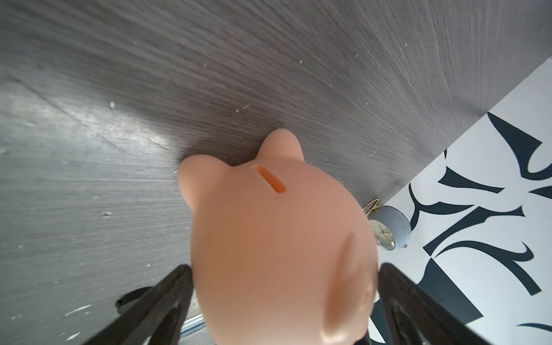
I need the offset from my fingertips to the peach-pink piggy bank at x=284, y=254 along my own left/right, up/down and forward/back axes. Right by 0.1 cm, then up by 2.4 cm, then back by 0.9 cm
